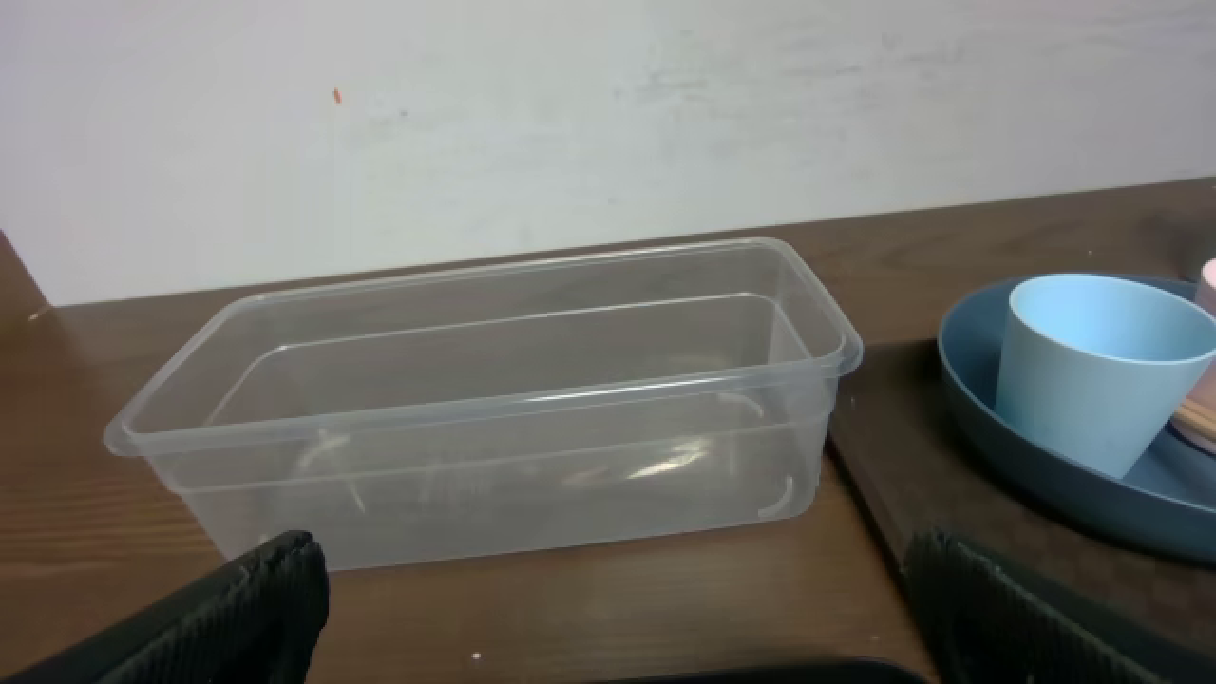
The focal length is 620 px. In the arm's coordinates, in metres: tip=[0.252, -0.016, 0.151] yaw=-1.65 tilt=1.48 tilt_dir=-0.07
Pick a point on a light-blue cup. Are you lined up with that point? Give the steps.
Light-blue cup: pixel (1121, 396)
Where the gripper would land if lowered vertically: below the image
Offset right in the image ≈ 0.200 m
Offset up in the image ≈ 0.137 m
Image right, in the arm's axes = (cos(yaw), sin(yaw)) = (cos(-1.65), sin(-1.65)) = (-0.079, -0.997)
Image up, in the arm's axes = (-sin(yaw), cos(yaw)) = (0.997, -0.079)
Move = offset right × image right + offset up × image up = 0.200 × (-0.079, -0.997) + 0.137 × (0.997, -0.079) = (0.121, -0.210) m
Goal = tip + move = (0.252, -0.016) + (0.121, -0.210) = (0.373, -0.226) m
Length of the move = √(0.121² + (-0.210)²) = 0.242 m
Lined up (within 0.02 m)? 0.242 ≥ 0.02, so no
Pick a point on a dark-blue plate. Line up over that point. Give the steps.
Dark-blue plate: pixel (1150, 510)
Where the gripper would land if lowered vertically: below the image
Offset right in the image ≈ 0.199 m
Offset up in the image ≈ 0.105 m
Image right, in the arm's axes = (cos(yaw), sin(yaw)) = (cos(-1.65), sin(-1.65)) = (-0.079, -0.997)
Image up, in the arm's axes = (-sin(yaw), cos(yaw)) = (0.997, -0.079)
Move = offset right × image right + offset up × image up = 0.199 × (-0.079, -0.997) + 0.105 × (0.997, -0.079) = (0.089, -0.207) m
Goal = tip + move = (0.252, -0.016) + (0.089, -0.207) = (0.341, -0.223) m
Length of the move = √(0.089² + (-0.207)²) = 0.225 m
Lined up before moving (within 0.02 m)? 0.225 ≥ 0.02, so no
